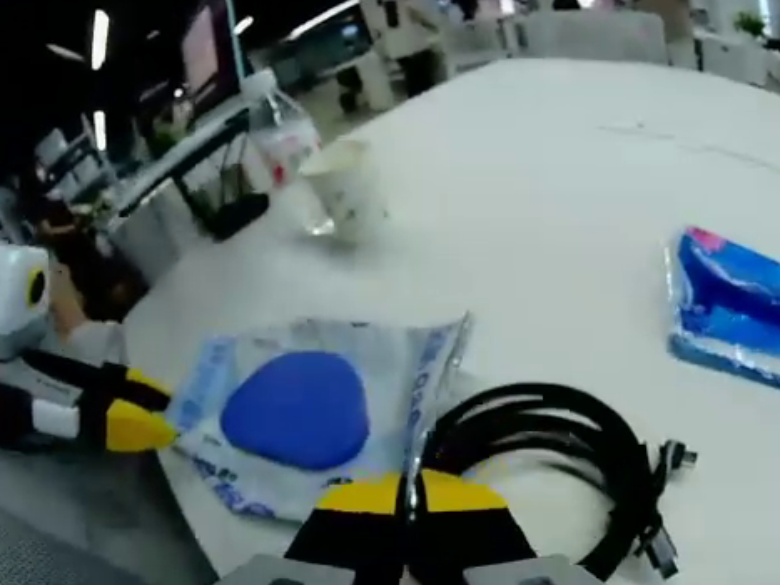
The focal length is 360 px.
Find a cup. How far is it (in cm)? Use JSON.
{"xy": [339, 172], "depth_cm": 24.5}
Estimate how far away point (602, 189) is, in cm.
25.6
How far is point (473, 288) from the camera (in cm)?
22.5
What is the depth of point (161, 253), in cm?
144.5
